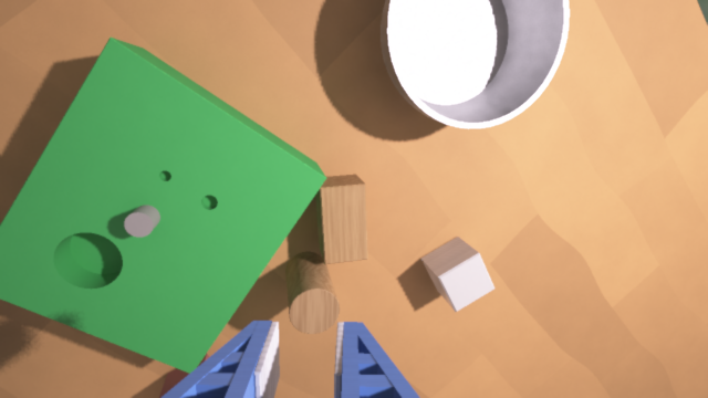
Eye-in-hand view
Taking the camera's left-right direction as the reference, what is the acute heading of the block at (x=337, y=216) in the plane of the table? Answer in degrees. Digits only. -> 88
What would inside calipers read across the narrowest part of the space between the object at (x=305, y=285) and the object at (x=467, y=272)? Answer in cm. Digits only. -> 7.3
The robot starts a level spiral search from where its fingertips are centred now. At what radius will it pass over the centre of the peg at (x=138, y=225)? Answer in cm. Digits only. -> 7.2
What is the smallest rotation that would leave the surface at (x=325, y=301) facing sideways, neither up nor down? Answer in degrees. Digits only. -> 90
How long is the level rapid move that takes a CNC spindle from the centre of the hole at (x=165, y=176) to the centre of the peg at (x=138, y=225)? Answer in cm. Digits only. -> 2.4
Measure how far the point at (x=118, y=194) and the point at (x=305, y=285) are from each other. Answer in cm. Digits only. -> 11.0
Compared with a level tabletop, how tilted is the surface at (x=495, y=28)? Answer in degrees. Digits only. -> 0
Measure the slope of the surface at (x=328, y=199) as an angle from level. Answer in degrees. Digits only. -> 1
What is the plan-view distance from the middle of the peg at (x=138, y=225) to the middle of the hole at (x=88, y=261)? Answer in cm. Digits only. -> 3.8
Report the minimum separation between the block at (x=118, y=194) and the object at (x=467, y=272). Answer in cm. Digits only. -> 10.8
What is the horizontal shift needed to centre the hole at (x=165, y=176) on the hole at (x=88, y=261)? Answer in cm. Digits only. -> 6.0
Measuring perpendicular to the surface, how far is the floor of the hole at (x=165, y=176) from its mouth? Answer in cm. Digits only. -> 0.4
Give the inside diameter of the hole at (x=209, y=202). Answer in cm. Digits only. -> 0.8
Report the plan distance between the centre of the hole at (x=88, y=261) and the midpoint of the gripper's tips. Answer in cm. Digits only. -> 10.4
